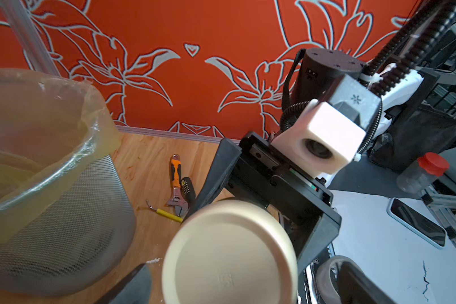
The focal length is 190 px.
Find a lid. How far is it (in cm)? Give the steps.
Position in the image: (231, 275)
Endpoints: (162, 269), (296, 269)
Apparent size = 296 − 162 = 134 px
True size ≈ 7.1 cm
Distance = focal length × true size / apparent size = 190 × 7.1 / 134 = 10.1 cm
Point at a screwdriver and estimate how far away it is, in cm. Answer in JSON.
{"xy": [159, 211], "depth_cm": 48.2}
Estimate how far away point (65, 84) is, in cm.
27.3
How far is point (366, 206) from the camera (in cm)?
58.8
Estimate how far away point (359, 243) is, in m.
0.506
